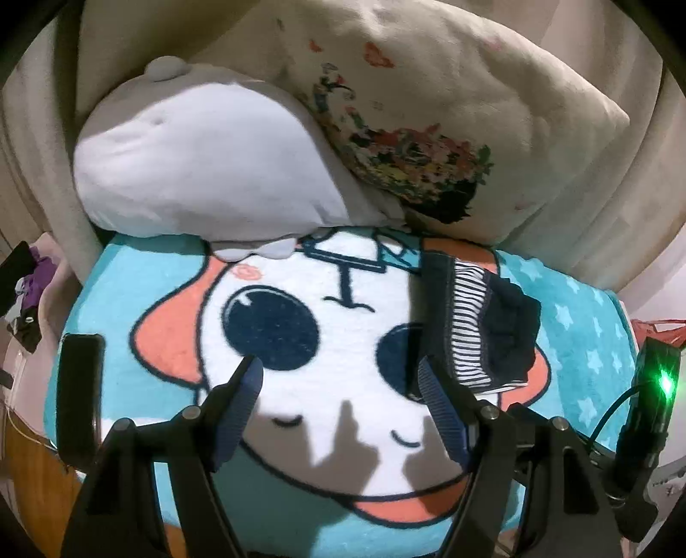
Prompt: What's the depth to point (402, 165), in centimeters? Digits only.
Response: 24.4

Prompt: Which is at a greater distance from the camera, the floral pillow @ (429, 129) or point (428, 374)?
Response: floral pillow @ (429, 129)

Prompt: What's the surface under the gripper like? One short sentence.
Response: It's a blue fabric cover with a big cartoon face and some pale stars on it.

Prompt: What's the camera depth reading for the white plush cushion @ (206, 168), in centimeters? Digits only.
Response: 20.3

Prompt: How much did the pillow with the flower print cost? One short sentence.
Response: Can't tell its price from the photo.

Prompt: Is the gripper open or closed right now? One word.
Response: Open

